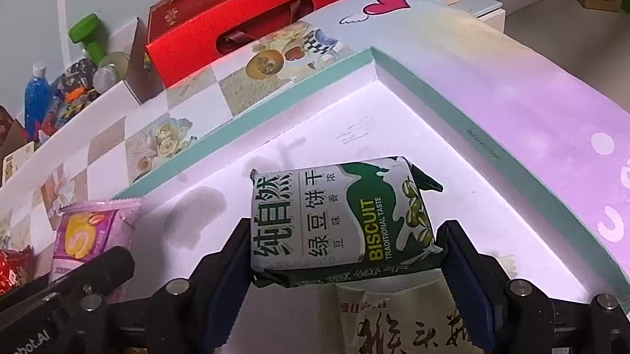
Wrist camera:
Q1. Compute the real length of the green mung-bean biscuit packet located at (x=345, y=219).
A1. Approx. 6.0 centimetres.

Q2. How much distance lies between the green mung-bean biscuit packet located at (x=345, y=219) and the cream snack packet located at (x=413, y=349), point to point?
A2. Approx. 6.4 centimetres.

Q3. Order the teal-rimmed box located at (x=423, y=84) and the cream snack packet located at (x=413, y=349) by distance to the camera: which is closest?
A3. The cream snack packet.

